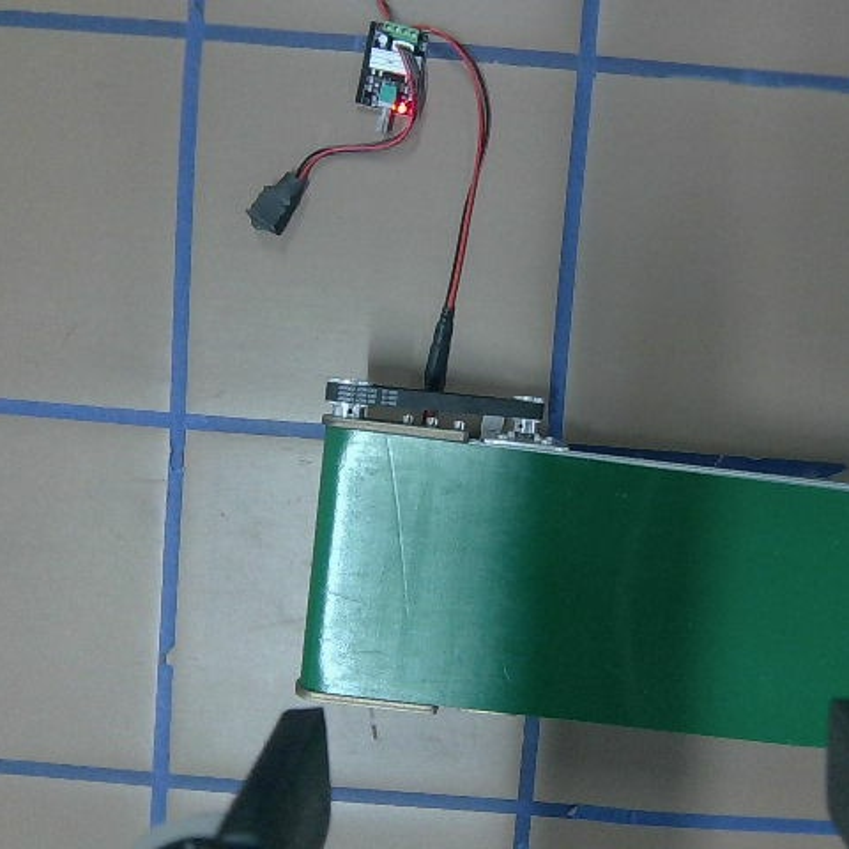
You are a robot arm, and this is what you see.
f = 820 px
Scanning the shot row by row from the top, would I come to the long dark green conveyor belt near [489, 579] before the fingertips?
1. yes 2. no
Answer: 1. yes
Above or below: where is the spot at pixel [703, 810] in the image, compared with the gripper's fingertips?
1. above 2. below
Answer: 2. below
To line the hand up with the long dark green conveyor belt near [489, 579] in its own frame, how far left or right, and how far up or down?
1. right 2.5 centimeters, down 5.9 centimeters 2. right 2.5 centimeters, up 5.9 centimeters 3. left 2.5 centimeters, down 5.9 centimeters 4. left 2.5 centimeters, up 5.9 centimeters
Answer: 3. left 2.5 centimeters, down 5.9 centimeters
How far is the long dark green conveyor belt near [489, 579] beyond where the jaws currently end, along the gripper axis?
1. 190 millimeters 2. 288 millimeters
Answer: 2. 288 millimeters
